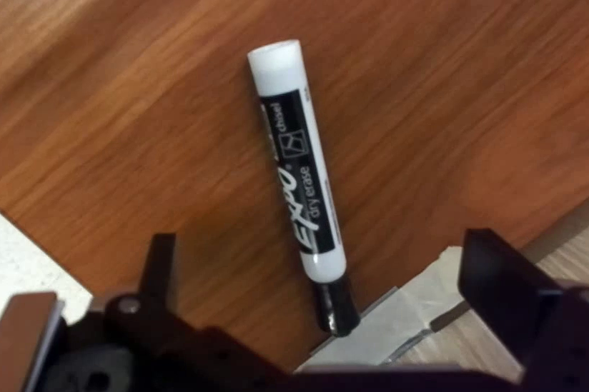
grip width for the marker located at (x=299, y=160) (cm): 1.8
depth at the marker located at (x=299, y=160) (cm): 18.7
